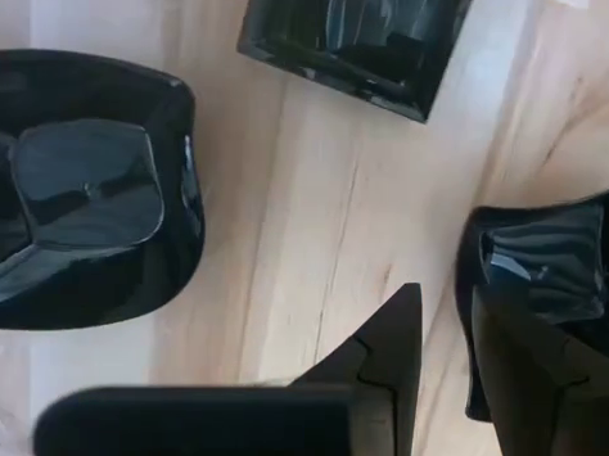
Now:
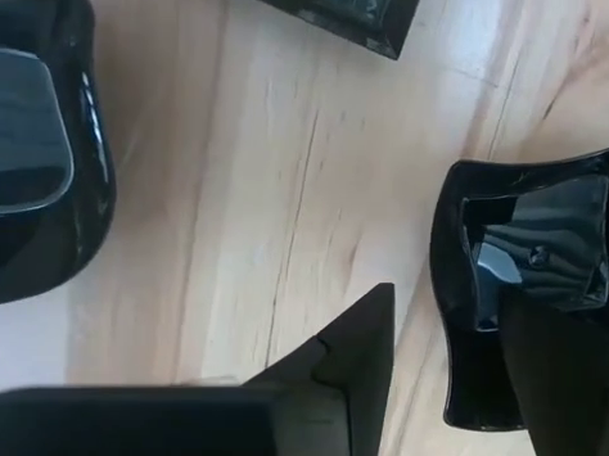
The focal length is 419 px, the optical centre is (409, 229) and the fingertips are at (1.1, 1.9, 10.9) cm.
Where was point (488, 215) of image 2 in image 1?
[501, 244]
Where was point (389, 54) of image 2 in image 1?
[419, 119]
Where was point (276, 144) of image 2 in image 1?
[324, 189]
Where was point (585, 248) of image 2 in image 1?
[582, 268]
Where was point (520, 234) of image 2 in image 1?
[528, 257]
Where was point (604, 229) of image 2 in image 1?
[600, 252]
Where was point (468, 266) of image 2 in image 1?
[484, 285]
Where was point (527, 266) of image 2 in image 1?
[534, 282]
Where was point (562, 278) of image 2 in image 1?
[563, 291]
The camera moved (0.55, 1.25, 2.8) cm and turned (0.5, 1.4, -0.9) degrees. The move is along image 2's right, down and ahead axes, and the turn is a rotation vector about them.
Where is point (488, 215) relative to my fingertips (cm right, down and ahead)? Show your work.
In image 1: (501, 244)
Lens distortion: small
Corrected for the turn = (501, 244) rotated by (-0.5, -1.4, 0.9) degrees = (490, 249)
Disparity in y = 249 - 215 = 34 px
Pixels from centre = 249 - 229 = 20 px
Depth = (focal length * move down - pixels from centre * move ahead) / disparity = (419 * 1.25 - 20 * 2.8) / 34 = (523.75 - 56) / 34 = 467.75 / 34 = 13.8 cm
Right of the camera = (x - centre x) * depth / focal length = (488 - 409) * 13.8 / 419 = 2.6 cm
Down from the camera = (y - centre y) * depth / focal length = (215 - 229) * 13.8 / 419 = -0.5 cm
From the fingertips = (right, down, depth) - fingertips = (2.6, -0.5, 13.8) - (1.1, 1.9, 10.9) = (1.5, -2.4, 2.9) cm
If I closed now, would that point be between the fingertips? no
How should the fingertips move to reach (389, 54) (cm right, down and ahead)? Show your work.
In image 1: (419, 119)
Lens distortion: small
Corrected for the turn = (419, 119) rotated by (-0.5, -1.4, 0.9) degrees = (410, 123)
Disparity in y = 123 - 54 = 69 px
Pixels from centre = 123 - 229 = -106 px
Depth = (focal length * move down - pixels from centre * move ahead) / disparity = (419 * 1.25 - (-106) * 2.8) / 69 = (523.75 - (-296.8)) / 69 = 820.55 / 69 = 11.9 cm
Right of the camera = (x - centre x) * depth / focal length = (389 - 409) * 11.9 / 419 = -0.6 cm
Down from the camera = (y - centre y) * depth / focal length = (54 - 229) * 11.9 / 419 = -5.0 cm
From the fingertips = (right, down, depth) - fingertips = (-0.6, -5.0, 11.9) - (1.1, 1.9, 10.9) = (-1.7, -6.9, 1.0) cm
If I closed now, would that point be between the fingertips? no
